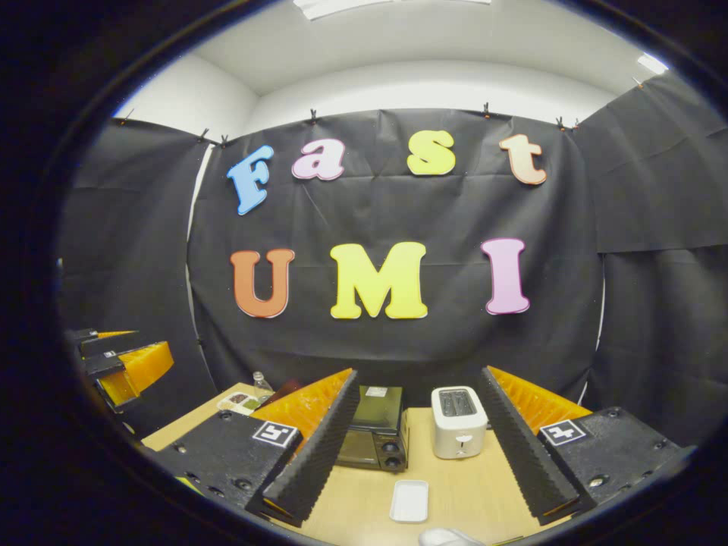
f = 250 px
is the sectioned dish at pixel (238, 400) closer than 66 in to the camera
yes
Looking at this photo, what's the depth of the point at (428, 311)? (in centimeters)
The depth of the point at (428, 311) is 81.1 cm.
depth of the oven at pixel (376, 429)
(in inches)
The oven at pixel (376, 429) lies at roughly 16.2 in from the camera.
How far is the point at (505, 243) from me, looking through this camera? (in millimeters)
The distance from the camera to the point at (505, 243) is 750 mm.
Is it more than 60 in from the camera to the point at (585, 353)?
no
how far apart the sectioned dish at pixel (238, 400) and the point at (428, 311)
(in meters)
Straight-line distance, the sectioned dish at pixel (238, 400) to the point at (428, 311): 0.819 m.
